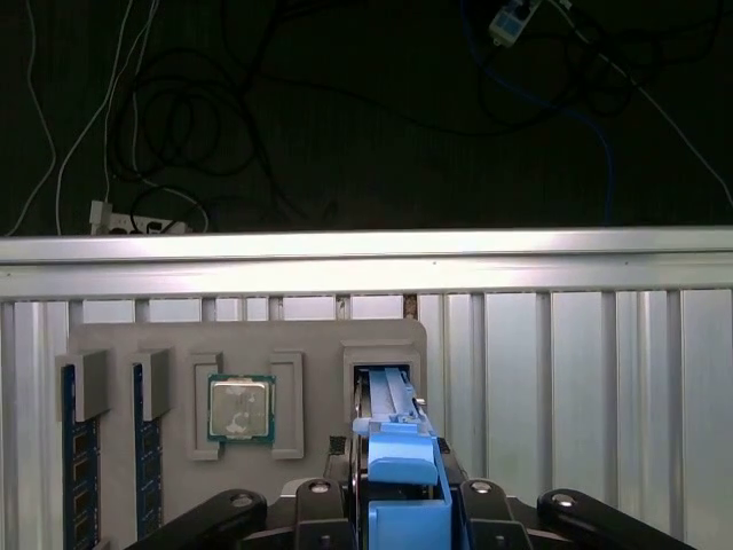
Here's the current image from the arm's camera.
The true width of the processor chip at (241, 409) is 3.7 centimetres.
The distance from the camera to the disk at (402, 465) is 11.9 centimetres.
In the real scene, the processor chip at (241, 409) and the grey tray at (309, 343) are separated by 5.2 centimetres, point to point.
